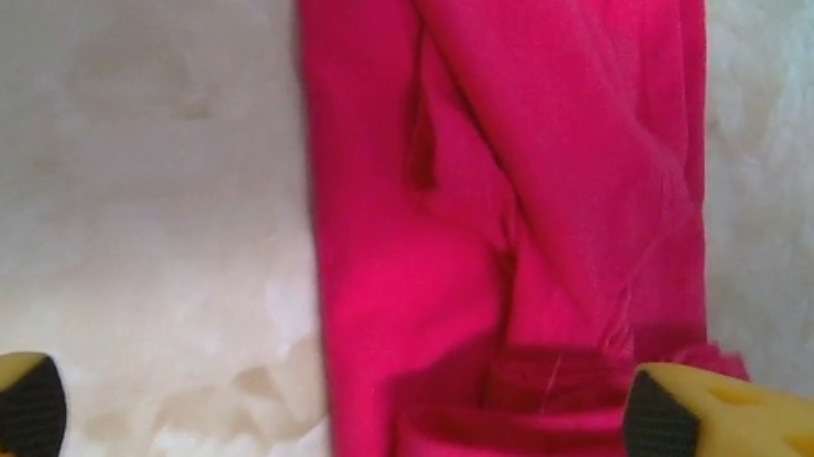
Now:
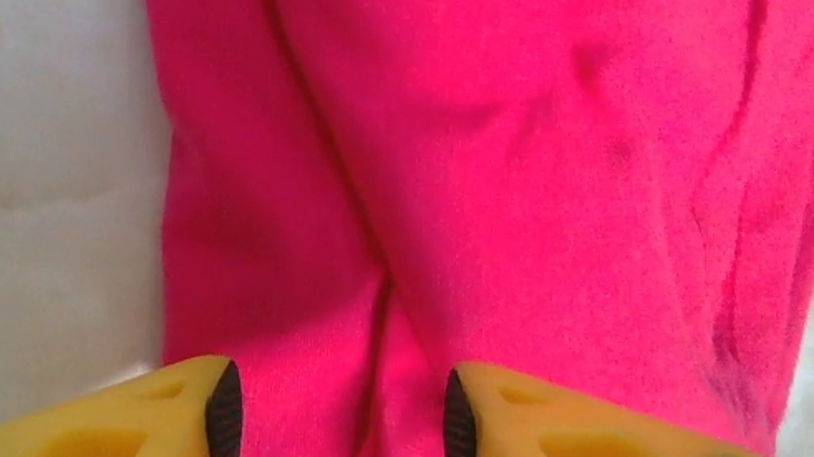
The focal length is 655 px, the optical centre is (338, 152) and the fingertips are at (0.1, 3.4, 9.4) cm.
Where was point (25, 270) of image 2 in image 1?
out of view
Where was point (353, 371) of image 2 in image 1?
[408, 71]
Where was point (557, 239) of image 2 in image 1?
[515, 2]
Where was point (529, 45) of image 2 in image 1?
out of view
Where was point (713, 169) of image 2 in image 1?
out of view
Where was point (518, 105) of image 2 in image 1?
out of view
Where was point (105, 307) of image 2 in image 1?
[269, 20]
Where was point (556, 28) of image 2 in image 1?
out of view
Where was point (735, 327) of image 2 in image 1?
[652, 117]
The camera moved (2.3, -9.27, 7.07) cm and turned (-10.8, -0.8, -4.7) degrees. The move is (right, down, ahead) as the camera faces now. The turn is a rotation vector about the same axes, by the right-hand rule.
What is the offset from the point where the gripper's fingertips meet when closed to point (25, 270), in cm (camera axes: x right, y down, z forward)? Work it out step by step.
Match in image 1: out of view, so can't triangulate
Depth by eye ~ 9.2 cm
Right of the camera = (x - centre x) * depth / focal length = (25 - 338) * 9.2 / 655 = -4.4 cm
Down from the camera = (y - centre y) * depth / focal length = (270 - 152) * 9.2 / 655 = 1.7 cm
From the fingertips = (right, down, depth) - fingertips = (-4.4, 1.7, 9.2) - (0.1, 3.4, 9.4) = (-4.5, -1.7, -0.2) cm
Between the fingers? maybe
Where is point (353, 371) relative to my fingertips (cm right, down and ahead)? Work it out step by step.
Match in image 1: (408, 71)
Lens distortion: small
Without the rotation = (408, 71) rotated by (10.8, 0.8, 4.7) degrees = (432, -52)
Parallax in y = -52 - 371 = -423 px
Pixels from centre = -52 - 152 = -204 px
Depth = (focal length * move down - pixels from centre * move ahead) / parallax = (655 * (-9.27) - (-204) * 7.07) / (-423) = (-6071.85 - (-1442.28)) / (-423) = -4629.57 / (-423) = 10.9 cm
Right of the camera = (x - centre x) * depth / focal length = (353 - 338) * 10.9 / 655 = 0.2 cm
Down from the camera = (y - centre y) * depth / focal length = (371 - 152) * 10.9 / 655 = 3.6 cm
From the fingertips = (right, down, depth) - fingertips = (0.2, 3.6, 10.9) - (0.1, 3.4, 9.4) = (0.1, 0.2, 1.5) cm
Between the fingers? maybe
